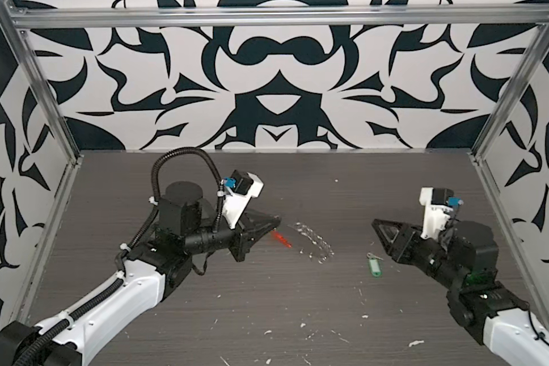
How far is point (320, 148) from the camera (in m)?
1.285
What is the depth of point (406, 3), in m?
0.962
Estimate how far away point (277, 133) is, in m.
1.240
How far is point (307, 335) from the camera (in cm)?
89.8
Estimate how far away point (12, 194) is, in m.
1.002
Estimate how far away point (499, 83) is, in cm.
112.6
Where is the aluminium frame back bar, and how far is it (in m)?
(15, 17), 0.946 m
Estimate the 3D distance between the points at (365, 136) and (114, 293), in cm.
91.8
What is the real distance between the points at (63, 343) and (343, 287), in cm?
65.9
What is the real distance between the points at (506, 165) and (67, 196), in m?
1.195
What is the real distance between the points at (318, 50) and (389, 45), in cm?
17.3
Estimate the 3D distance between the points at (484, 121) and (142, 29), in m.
0.953
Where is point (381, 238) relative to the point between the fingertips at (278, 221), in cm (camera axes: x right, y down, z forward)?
19.0, 3.1, -0.1
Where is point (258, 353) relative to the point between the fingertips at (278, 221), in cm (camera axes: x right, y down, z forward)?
-3.6, 27.3, 8.7
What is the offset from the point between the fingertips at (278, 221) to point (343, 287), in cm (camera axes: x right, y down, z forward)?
15.7, 16.0, 18.5
